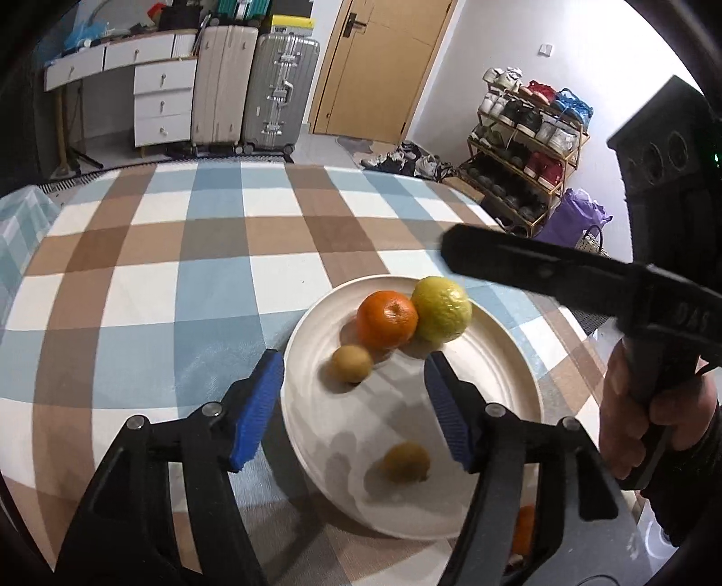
How far into the scene is the point at (326,401), counting from the camera?
Roughly 0.16 metres from the viewpoint.
I want to know how far the point at (522,167) is from the point at (386,66).
Just about 1.39 metres.
I need to know which is nearer the camera, the point at (412,120) or the point at (174,143).
Pretty sure it's the point at (174,143).
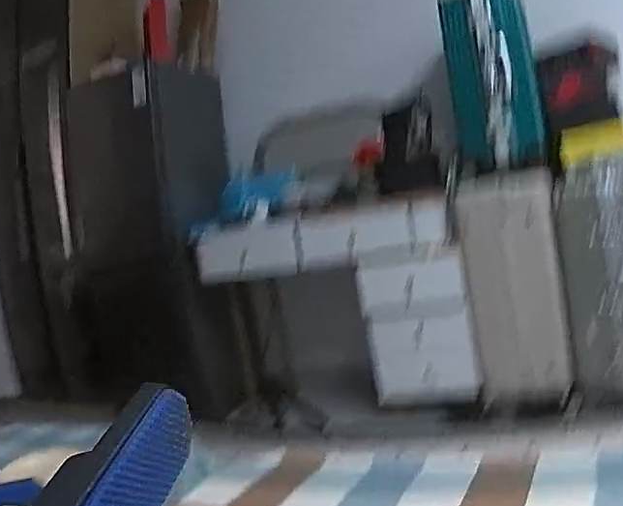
How far into the scene is the point at (422,29), counting from the camera?
Roughly 2.27 metres from the viewpoint.
I want to know how far the point at (94,237) is from the point at (569,479).
Just about 2.28 metres.
I need to know which is nearer the camera, the point at (606,304) or the point at (94,237).
Pretty sure it's the point at (606,304).
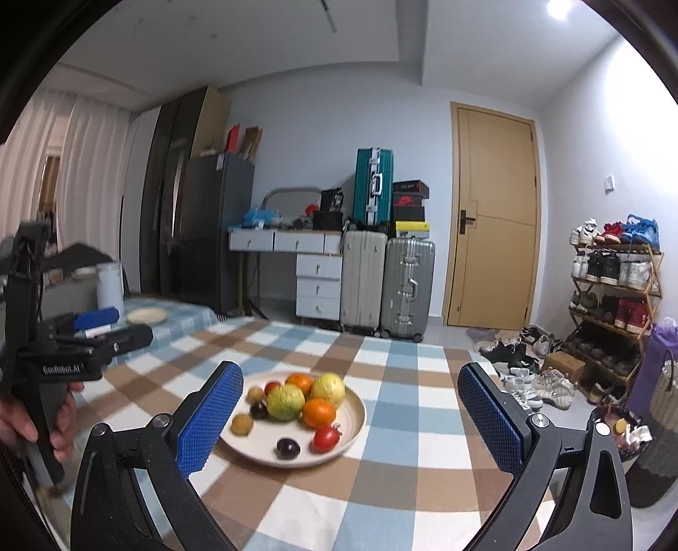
How far into the scene is the point at (364,259), counting from the camera?
Roughly 1.85 metres from the viewpoint.
I want to know how far the point at (344,81) is from the point at (299,318).
Just about 2.44 metres.
I need to know which is nearer the camera, the point at (402,157) or the point at (520,340).
Pretty sure it's the point at (520,340).
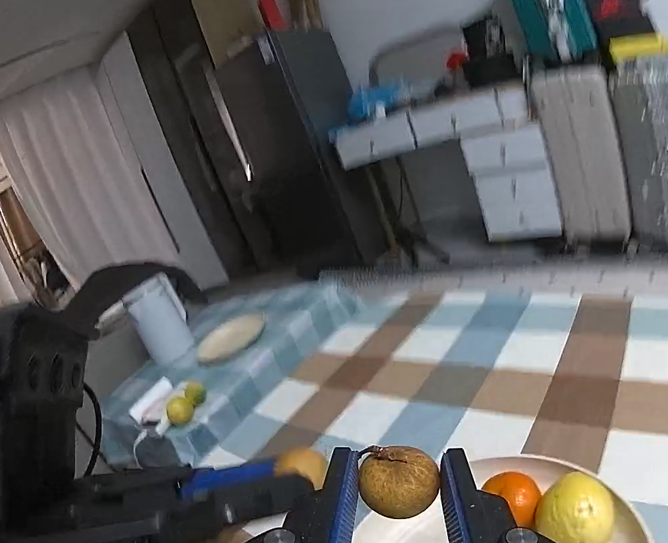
How far into the scene is the point at (298,523), counting from the camera?
Roughly 0.08 metres from the viewpoint.
I want to know how far the point at (533,372) is from the point at (160,145).
Just about 3.22 metres.
I need to know which is nearer the camera, the point at (458,440) or the point at (153,530).
Pretty sure it's the point at (153,530).
